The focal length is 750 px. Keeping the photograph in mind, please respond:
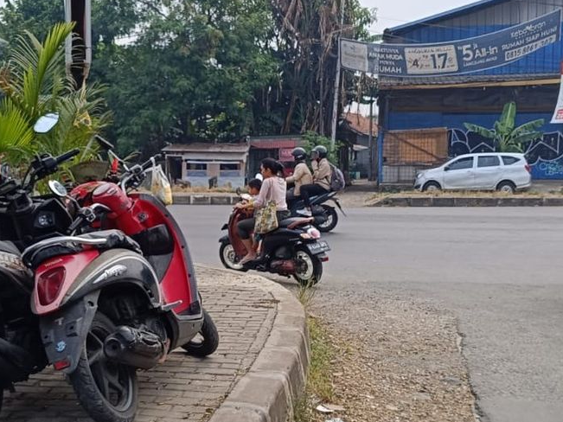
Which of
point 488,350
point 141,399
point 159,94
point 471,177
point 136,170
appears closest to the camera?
point 141,399

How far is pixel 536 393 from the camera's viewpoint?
4.64 m

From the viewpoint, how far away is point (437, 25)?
2820 centimetres

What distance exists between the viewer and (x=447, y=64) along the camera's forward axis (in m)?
25.6

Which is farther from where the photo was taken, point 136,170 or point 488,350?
point 488,350

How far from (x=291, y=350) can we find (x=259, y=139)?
23528mm

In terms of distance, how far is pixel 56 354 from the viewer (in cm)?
322

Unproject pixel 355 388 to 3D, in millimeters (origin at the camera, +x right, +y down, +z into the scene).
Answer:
(471, 1136, 4777)

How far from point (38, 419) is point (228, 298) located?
2862 mm

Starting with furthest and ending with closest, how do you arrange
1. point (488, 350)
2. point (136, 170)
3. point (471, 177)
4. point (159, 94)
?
point (159, 94) → point (471, 177) → point (488, 350) → point (136, 170)

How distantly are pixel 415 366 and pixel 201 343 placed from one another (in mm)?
1593

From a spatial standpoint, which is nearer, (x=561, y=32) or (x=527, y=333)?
(x=527, y=333)

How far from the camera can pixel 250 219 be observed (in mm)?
8681

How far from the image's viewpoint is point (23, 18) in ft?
101

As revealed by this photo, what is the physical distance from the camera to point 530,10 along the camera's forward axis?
2785 centimetres

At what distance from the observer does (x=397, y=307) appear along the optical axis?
279 inches

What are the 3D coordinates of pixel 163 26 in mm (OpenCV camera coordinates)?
(-4080, -6447, 26898)

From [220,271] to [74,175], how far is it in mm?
3382

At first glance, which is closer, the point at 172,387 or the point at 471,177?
the point at 172,387

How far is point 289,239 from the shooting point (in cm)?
821

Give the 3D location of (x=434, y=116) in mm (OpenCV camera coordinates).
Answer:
(5667, -3503, 27660)

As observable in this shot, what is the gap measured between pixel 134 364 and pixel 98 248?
58 cm

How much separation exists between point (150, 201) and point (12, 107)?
2180 mm
